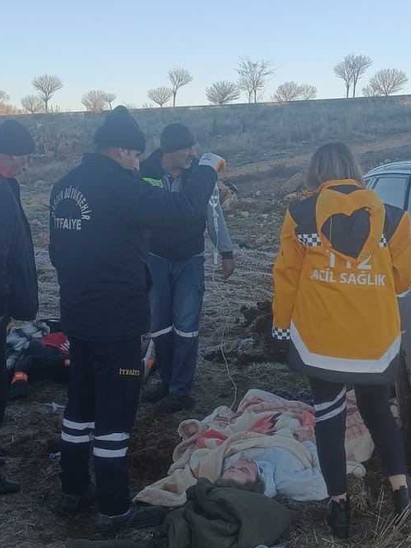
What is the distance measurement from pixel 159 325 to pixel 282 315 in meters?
2.36

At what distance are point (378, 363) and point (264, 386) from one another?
271 cm

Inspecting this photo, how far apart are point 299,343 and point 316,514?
0.96 m

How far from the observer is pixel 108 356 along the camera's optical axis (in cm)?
421

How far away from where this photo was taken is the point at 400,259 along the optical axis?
3982mm

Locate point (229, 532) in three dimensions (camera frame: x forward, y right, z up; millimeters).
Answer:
(3898, 109, -1177)

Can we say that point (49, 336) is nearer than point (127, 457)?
No

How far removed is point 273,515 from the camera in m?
4.01

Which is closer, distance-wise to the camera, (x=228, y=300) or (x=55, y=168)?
(x=228, y=300)

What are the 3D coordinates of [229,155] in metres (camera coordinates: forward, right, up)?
(26.11, 0.76, 3.63)

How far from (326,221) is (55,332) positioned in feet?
13.1

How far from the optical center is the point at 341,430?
161 inches

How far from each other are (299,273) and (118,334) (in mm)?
928

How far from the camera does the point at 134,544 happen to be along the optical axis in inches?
153

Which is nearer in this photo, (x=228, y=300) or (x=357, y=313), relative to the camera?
(x=357, y=313)

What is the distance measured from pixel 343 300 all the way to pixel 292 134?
79.9 ft

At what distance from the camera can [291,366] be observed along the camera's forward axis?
4.09m

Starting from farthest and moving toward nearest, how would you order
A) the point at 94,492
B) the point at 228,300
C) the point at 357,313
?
the point at 228,300 → the point at 94,492 → the point at 357,313

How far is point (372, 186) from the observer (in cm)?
598

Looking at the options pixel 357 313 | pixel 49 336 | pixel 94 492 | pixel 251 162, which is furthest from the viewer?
pixel 251 162

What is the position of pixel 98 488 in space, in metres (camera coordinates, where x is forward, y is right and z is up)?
(4.25, -0.53, -1.06)

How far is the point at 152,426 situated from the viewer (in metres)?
5.83

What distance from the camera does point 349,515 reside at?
13.3ft
